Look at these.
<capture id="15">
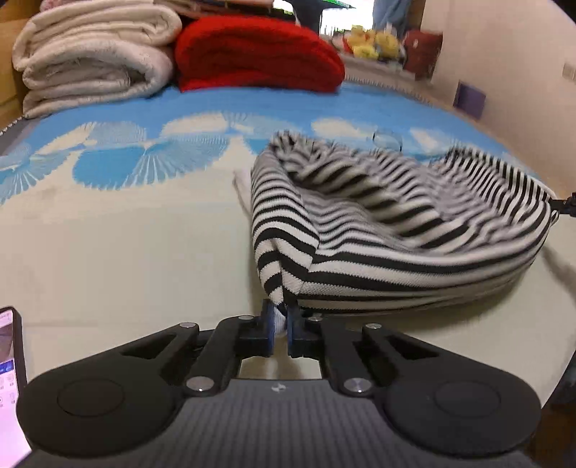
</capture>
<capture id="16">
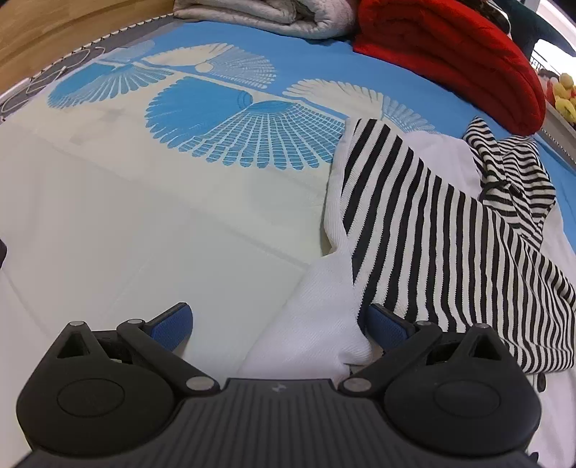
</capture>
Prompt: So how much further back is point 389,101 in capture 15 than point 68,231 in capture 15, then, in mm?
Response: 702

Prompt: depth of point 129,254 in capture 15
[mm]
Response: 215

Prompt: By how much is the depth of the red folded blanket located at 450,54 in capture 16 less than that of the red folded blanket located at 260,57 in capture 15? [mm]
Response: 258

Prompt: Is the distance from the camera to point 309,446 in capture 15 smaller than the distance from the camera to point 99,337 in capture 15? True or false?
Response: true

